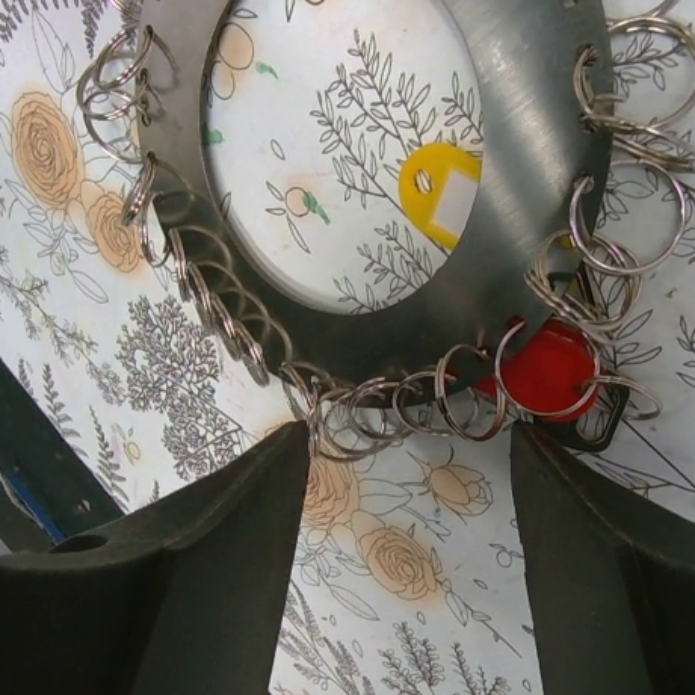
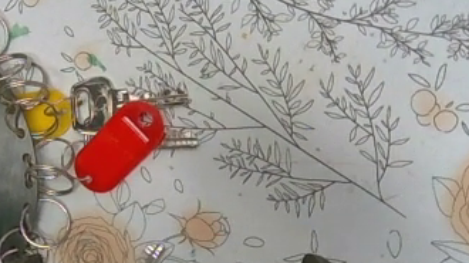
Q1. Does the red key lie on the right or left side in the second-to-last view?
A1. right

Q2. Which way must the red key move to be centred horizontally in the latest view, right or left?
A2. right

